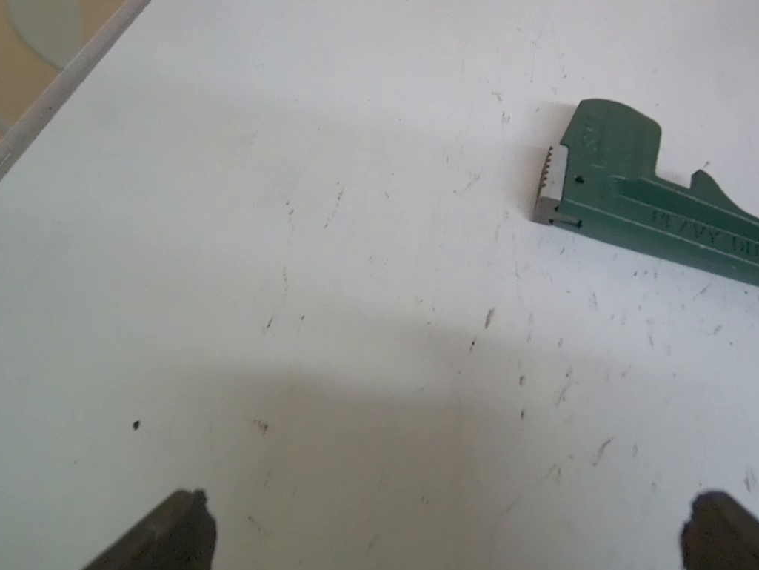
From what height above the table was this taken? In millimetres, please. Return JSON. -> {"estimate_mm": 167}
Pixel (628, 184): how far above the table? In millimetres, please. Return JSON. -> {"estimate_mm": 20}
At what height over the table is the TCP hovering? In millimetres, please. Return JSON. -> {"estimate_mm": 60}
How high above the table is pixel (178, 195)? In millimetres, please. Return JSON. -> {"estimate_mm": 0}
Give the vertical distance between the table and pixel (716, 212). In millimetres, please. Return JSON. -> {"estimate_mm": 18}
